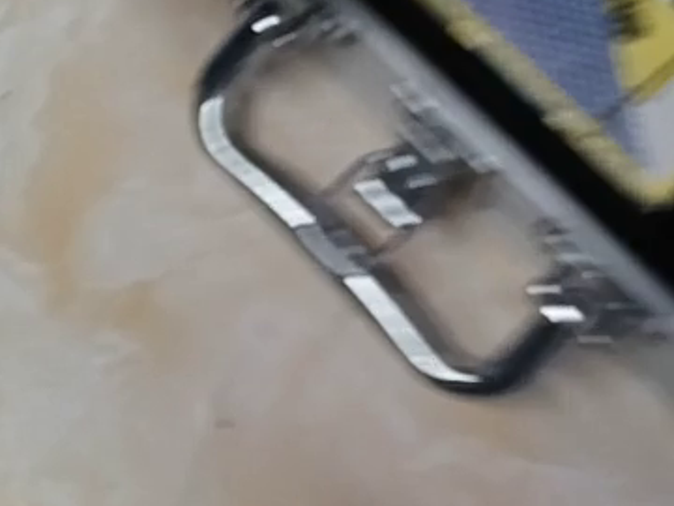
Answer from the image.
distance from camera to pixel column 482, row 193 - 8.5 inches
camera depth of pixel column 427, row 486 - 8.1 inches
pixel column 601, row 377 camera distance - 8.5 inches
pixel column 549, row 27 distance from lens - 8.7 inches
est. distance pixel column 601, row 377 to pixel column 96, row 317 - 4.6 inches
